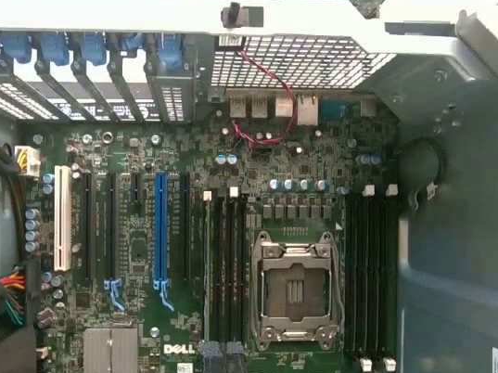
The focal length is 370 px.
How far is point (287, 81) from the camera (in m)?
0.271
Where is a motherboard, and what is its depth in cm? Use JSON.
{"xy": [188, 236], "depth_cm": 31.1}
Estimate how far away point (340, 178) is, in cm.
32.3
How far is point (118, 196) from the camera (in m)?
0.312
